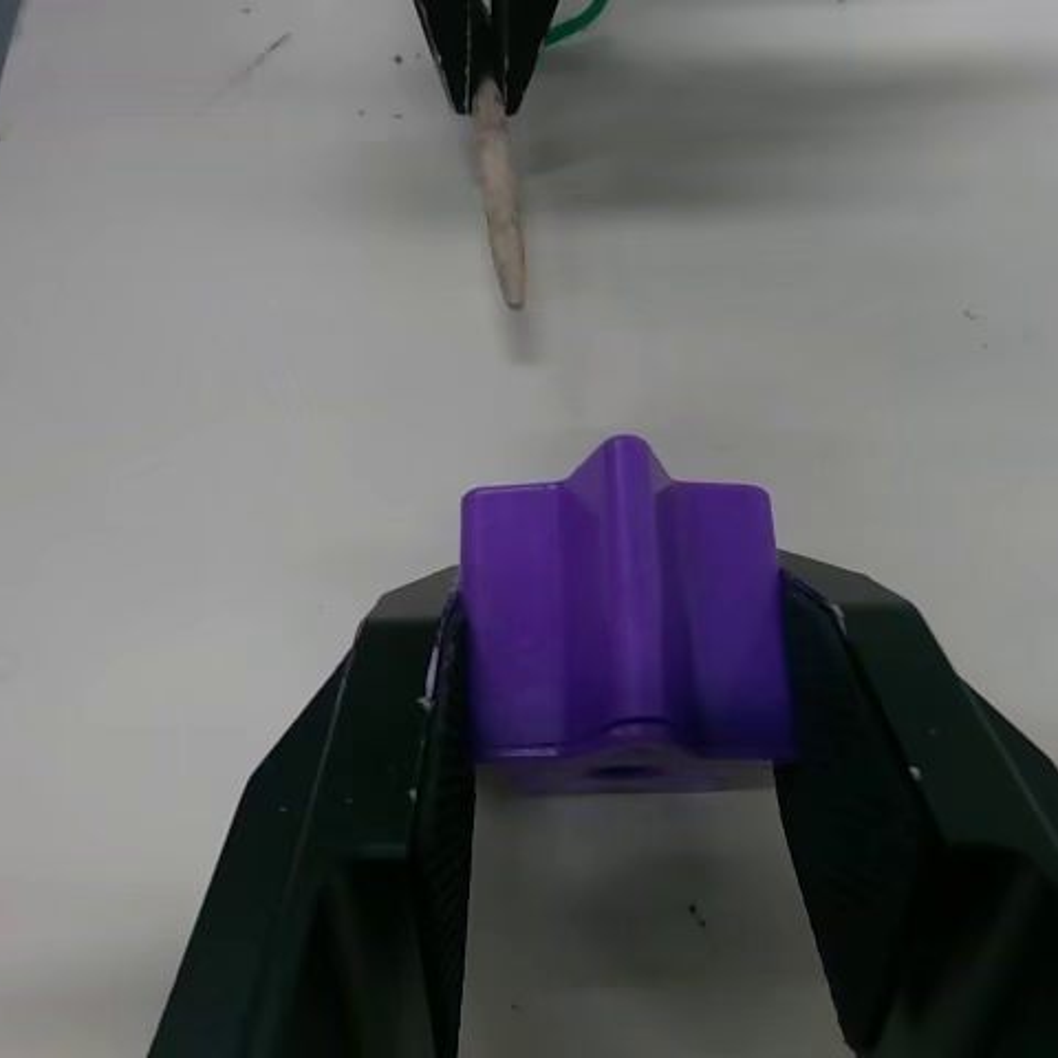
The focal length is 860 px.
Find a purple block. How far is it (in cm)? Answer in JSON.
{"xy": [620, 585], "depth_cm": 7.8}
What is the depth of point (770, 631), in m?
0.08
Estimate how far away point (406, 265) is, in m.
0.13
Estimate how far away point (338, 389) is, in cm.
12.1
